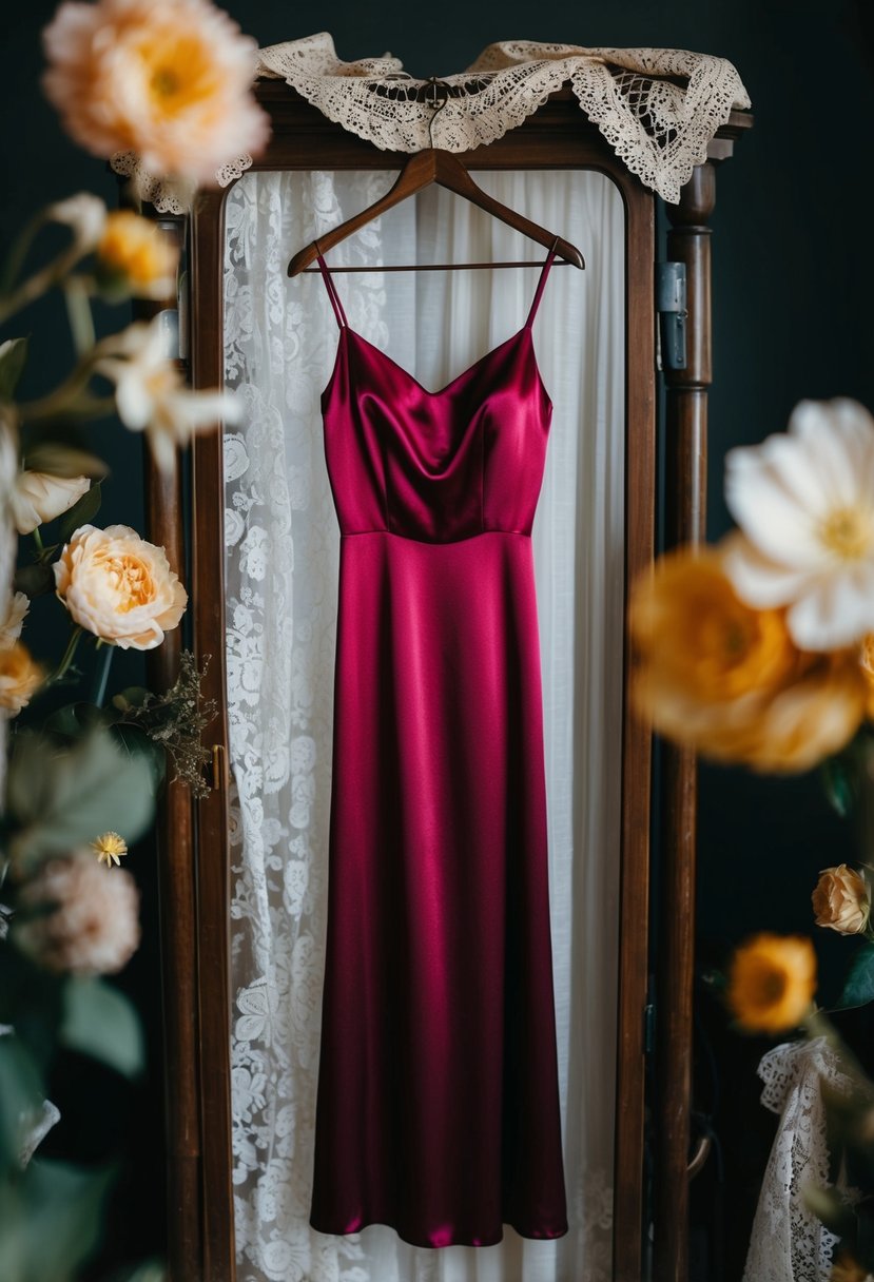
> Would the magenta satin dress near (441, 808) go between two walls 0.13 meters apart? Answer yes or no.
no
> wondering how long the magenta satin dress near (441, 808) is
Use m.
~1.51 meters
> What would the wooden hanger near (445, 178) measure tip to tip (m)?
~0.40 meters
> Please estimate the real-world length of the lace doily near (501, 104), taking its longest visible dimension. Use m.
~0.92 meters
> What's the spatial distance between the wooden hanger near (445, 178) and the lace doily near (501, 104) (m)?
~0.13 meters
